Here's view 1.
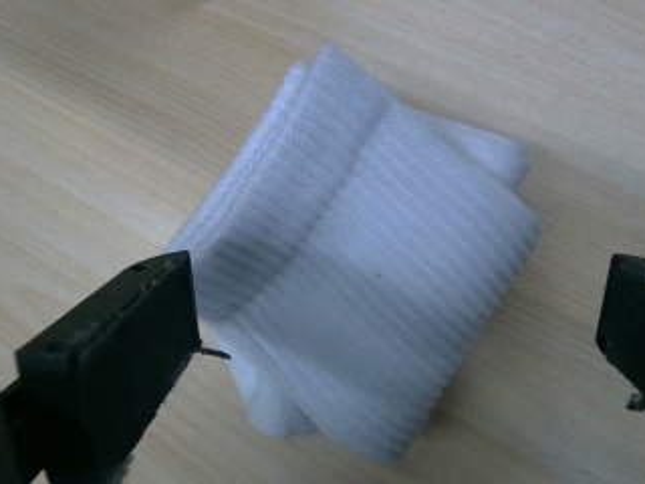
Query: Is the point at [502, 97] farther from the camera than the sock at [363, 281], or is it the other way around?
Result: the point at [502, 97]
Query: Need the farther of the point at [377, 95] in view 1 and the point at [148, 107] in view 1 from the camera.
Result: the point at [148, 107] in view 1
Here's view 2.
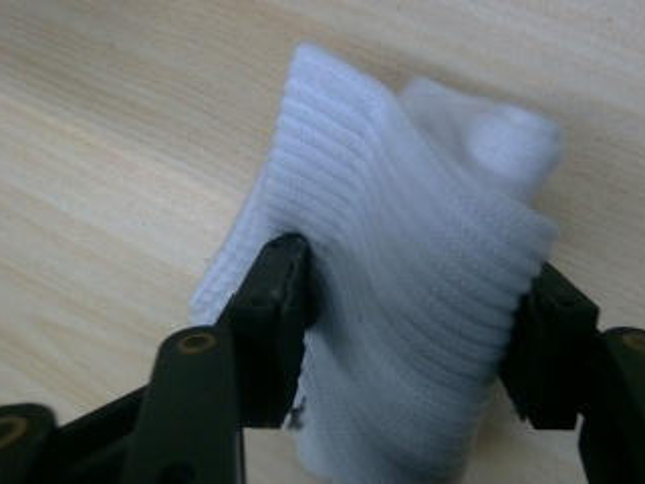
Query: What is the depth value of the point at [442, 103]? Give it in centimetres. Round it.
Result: 9 centimeters
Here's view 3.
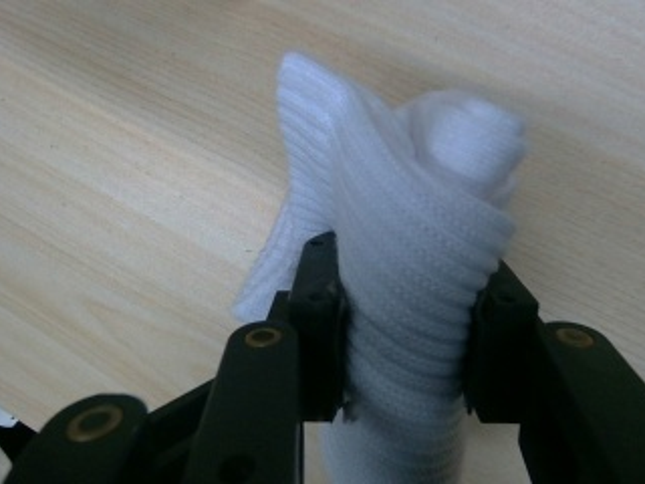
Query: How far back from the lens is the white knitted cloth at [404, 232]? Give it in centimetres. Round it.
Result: 8 centimeters
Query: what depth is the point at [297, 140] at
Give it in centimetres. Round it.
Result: 10 centimeters
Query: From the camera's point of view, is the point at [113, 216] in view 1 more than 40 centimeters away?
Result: no
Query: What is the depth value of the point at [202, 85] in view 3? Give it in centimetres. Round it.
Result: 15 centimeters
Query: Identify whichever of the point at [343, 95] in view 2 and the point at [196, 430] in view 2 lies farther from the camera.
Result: the point at [343, 95] in view 2
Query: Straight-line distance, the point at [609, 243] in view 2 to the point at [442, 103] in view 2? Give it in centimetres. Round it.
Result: 5 centimeters
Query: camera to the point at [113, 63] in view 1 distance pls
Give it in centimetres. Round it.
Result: 16 centimeters
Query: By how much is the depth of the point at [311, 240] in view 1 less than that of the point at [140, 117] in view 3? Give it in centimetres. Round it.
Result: 5 centimeters
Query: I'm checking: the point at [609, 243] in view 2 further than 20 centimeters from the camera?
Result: no
